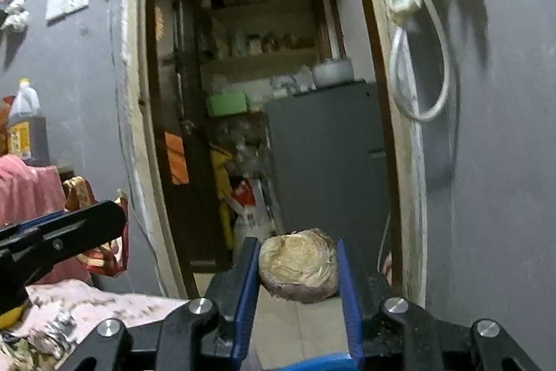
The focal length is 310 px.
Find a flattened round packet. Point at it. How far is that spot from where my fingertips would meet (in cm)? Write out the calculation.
Where the fingertips would meet: pixel (298, 256), depth ≈ 12.9 cm
Flattened round packet: pixel (300, 266), depth ≈ 11.0 cm
Forward = object depth - fingertip depth = 11.0 - 12.9 = -1.9 cm
Right of the fingertips ≈ 0.0 cm
Down from the fingertips ≈ -0.1 cm
Straight-line distance = √(forward² + right² + down²) = √((-1.9)² + 0.0² + (-0.1)²) = 1.9 cm
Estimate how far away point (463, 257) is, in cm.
75.4
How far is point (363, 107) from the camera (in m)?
1.158
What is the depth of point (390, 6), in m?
0.609
